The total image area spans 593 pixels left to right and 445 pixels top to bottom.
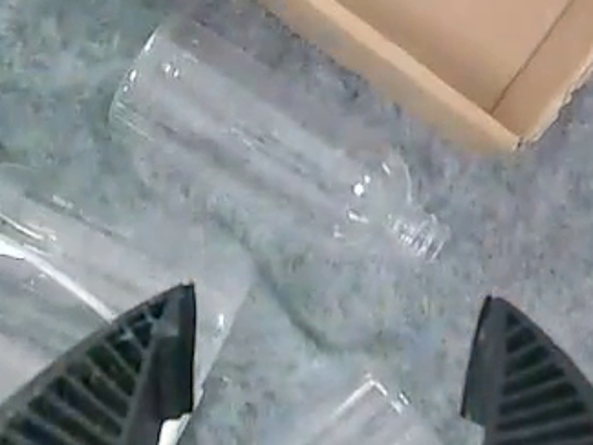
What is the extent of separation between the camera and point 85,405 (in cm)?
10.7

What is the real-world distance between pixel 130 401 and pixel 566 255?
21.5cm

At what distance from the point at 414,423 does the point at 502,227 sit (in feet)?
0.245

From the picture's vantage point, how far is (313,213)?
286 mm

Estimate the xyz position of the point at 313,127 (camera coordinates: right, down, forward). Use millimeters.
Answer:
(6, -33, 283)

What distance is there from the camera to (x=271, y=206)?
0.285m

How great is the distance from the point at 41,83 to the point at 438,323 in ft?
0.525

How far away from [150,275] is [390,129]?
9.7 cm

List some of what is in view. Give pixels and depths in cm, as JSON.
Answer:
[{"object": "uncapped bottle", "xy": [268, 174], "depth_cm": 28.4}]

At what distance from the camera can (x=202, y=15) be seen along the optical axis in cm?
27.9

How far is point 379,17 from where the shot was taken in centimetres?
28.1

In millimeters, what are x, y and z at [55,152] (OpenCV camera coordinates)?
(-82, -24, 280)

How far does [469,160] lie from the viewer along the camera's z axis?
0.287 meters

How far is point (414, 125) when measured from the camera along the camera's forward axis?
285 millimetres

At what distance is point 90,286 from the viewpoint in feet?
0.926
